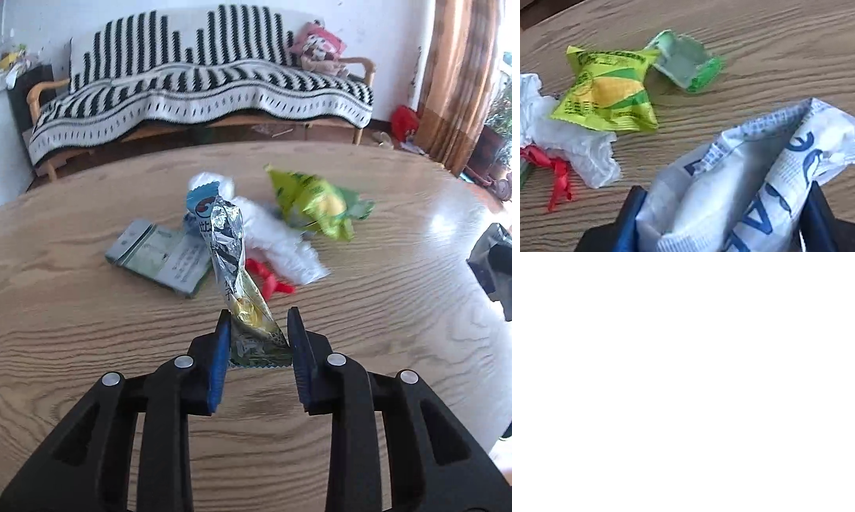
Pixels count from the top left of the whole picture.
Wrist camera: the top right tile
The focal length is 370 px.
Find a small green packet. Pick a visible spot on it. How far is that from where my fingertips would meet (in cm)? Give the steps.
Where the fingertips would meet: pixel (727, 205), depth ≈ 12.9 cm
Small green packet: pixel (687, 62), depth ≈ 27.8 cm
Forward = object depth − fingertip depth = 27.8 − 12.9 = 14.9 cm
Right of the fingertips ≈ -2.9 cm
Down from the fingertips ≈ -6.8 cm
Distance = √(forward² + right² + down²) = √(14.9² + (-2.9)² + (-6.8)²) = 16.6 cm
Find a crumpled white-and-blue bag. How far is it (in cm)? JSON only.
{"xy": [753, 221], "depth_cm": 9.9}
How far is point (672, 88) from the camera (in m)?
0.301
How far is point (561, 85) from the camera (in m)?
0.363
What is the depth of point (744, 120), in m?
0.257
